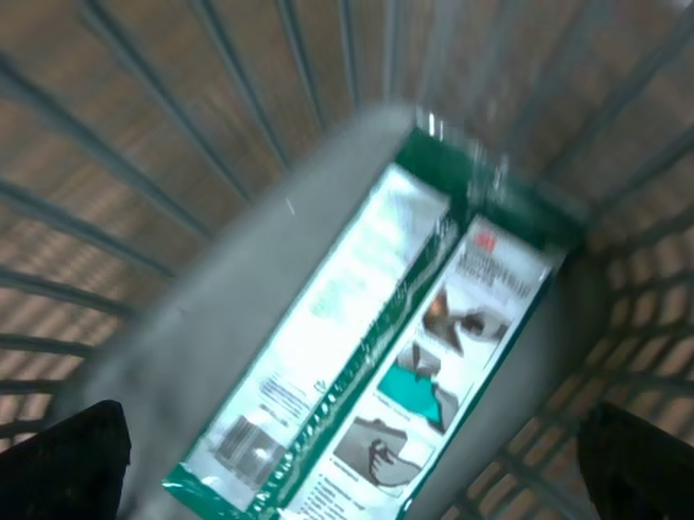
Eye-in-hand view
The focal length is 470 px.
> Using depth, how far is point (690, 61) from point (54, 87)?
241 mm.
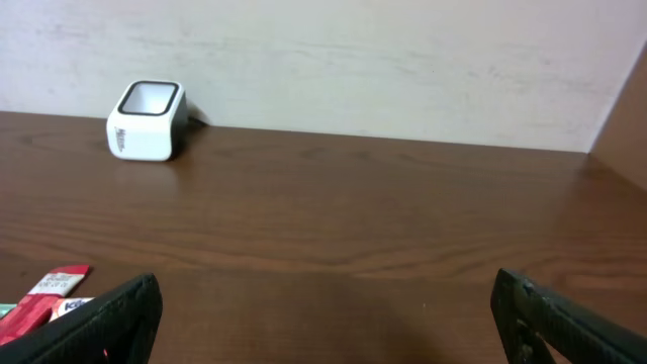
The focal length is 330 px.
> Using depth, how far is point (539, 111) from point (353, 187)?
391 mm.
